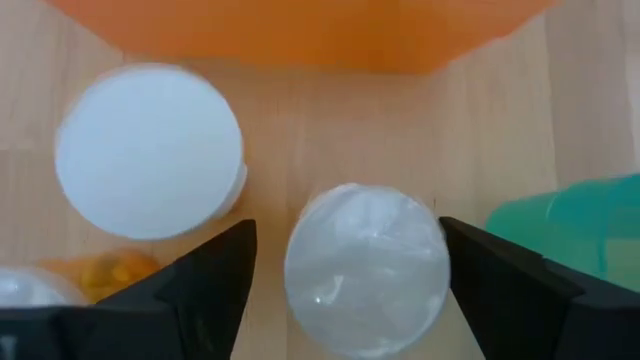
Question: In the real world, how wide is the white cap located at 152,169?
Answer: about 4.5 cm

